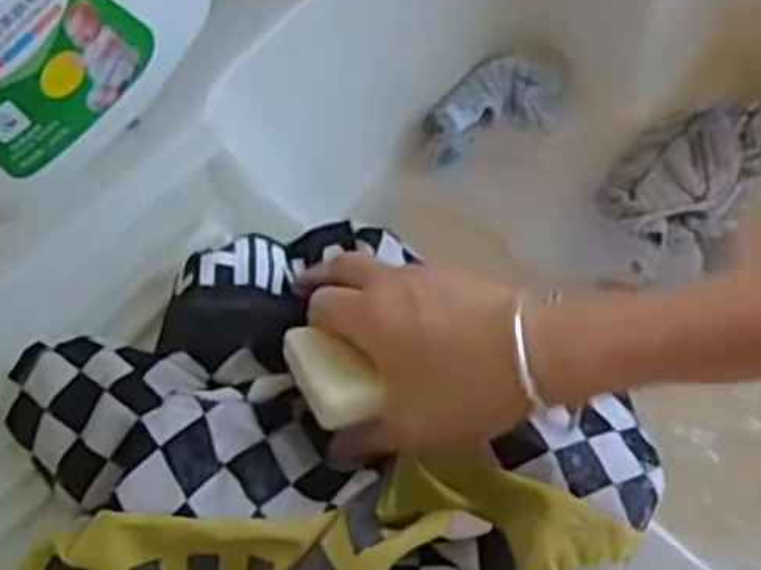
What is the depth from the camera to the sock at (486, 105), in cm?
67.9
